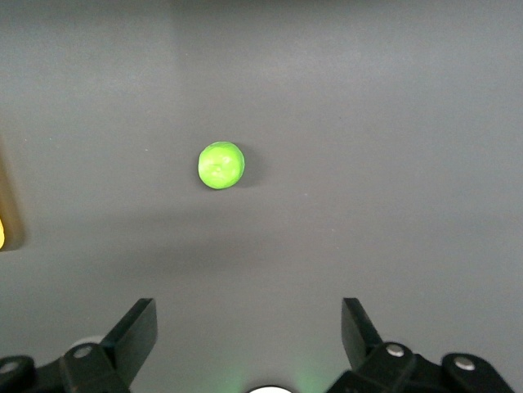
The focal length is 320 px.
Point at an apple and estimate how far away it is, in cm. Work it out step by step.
Location: (221, 166)
Opposite edges: (221, 142), (221, 189)
Apparent size = 189 - 142 = 47 px
Real size ≈ 7.5 cm
Depth = focal length · real size / apparent size = 320 · 7.5 / 47 = 51.1 cm
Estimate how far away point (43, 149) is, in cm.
54.6
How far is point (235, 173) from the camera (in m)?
0.504
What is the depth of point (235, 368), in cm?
67.1
